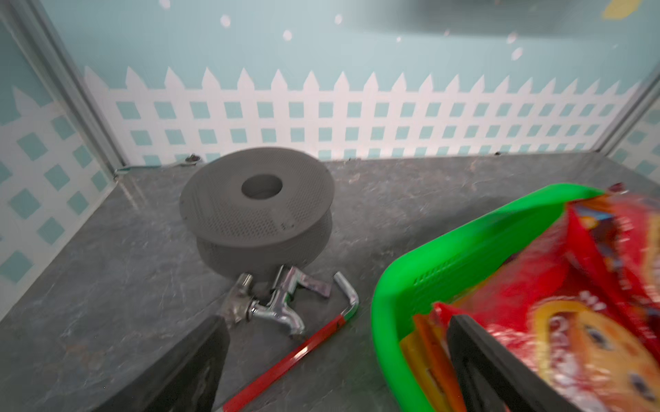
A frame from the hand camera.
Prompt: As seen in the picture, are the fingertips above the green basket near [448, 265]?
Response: no

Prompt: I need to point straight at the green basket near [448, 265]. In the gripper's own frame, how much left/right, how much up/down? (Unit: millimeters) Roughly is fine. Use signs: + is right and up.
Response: (114, -68)

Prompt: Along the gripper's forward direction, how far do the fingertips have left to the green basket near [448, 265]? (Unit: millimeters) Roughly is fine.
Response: 113

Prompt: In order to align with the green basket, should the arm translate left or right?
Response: right

